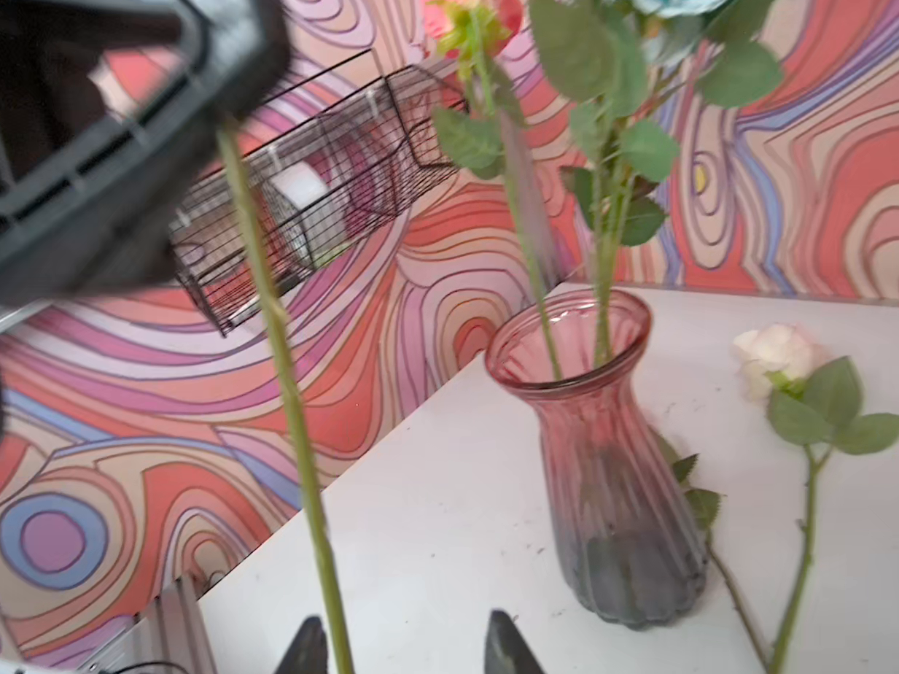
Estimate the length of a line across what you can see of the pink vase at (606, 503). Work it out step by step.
True size ≈ 22.5 cm
Edges: (558, 293), (635, 629)
Apparent size = √((635 − 558)² + (629 − 293)²) = 345 px
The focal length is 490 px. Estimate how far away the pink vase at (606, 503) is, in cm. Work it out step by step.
Depth = focal length × true size ÷ apparent size = 490 × 22.5 ÷ 345 = 32.0 cm
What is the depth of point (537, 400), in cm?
28.0
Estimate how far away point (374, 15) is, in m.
0.658
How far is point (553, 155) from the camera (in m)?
0.770
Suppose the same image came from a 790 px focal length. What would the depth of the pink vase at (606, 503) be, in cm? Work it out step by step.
Depth = focal length × true size ÷ apparent size = 790 × 22.5 ÷ 345 = 51.5 cm
